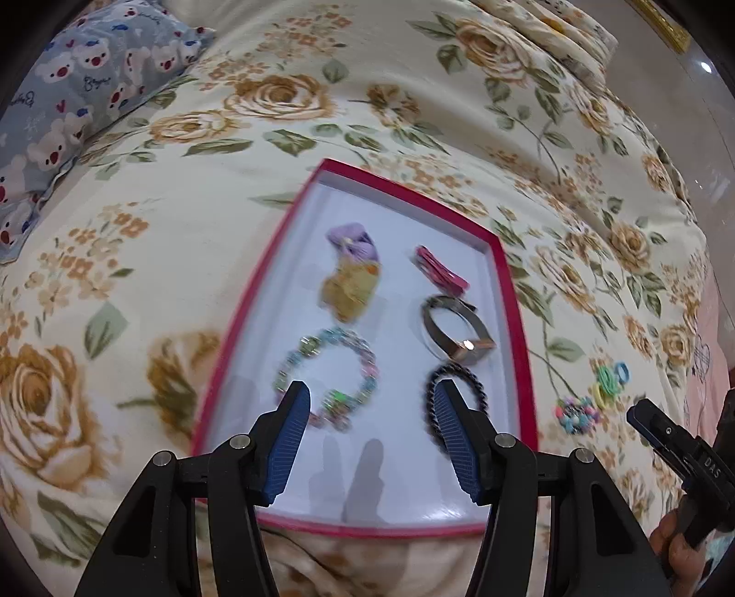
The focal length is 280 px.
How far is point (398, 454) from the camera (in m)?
0.161
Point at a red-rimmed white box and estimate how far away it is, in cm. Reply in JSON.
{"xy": [376, 479], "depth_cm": 14.8}
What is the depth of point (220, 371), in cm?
12.7
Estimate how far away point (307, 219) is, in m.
0.231
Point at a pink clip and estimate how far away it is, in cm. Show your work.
Pixel: (450, 283)
Edges: (415, 253), (463, 293)
Span in pixels = sqrt((463 - 415)**2 + (293 - 253)**2) = 62 px
Actual span ~ 5.6 cm
Depth = focal length * actual span / span in pixels = 280 * 5.6 / 62 = 25.3 cm
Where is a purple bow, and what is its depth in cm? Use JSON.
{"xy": [350, 239], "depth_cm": 22.2}
